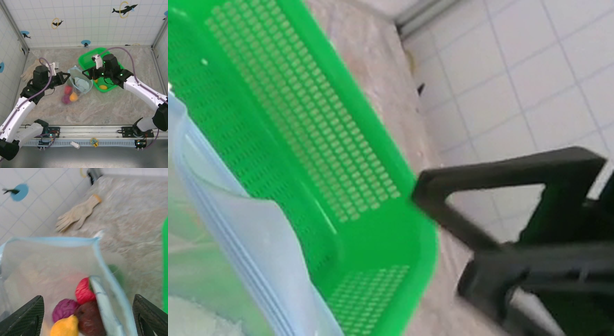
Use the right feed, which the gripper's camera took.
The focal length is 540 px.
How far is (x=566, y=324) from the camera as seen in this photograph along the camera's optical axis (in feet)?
0.730

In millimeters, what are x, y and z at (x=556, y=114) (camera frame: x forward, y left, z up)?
(830, -232, 74)

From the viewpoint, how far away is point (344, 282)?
510 millimetres

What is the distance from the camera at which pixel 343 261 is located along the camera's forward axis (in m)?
0.534

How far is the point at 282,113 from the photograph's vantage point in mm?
523

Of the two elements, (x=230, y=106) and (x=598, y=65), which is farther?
(x=598, y=65)

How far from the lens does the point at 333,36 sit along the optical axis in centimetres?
72.9

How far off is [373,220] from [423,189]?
1.053 feet

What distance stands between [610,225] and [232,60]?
39.0cm

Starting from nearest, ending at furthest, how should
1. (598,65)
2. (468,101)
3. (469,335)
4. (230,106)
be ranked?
(230,106), (469,335), (598,65), (468,101)

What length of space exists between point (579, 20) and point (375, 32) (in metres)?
0.285

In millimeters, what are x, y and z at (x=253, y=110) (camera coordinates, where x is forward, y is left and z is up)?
(524, 135, 56)

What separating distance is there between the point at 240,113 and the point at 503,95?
480 millimetres

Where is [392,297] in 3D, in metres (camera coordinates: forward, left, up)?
(0.453, -0.001, -0.109)

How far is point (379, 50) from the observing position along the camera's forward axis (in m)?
0.823

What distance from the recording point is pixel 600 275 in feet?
0.531

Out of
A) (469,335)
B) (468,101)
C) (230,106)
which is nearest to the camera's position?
(230,106)

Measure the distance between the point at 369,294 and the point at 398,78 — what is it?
0.440 meters

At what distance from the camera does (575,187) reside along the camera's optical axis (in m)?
0.235

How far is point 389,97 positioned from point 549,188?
563 millimetres

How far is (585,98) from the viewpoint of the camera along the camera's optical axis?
2.657ft

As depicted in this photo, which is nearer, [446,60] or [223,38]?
[223,38]
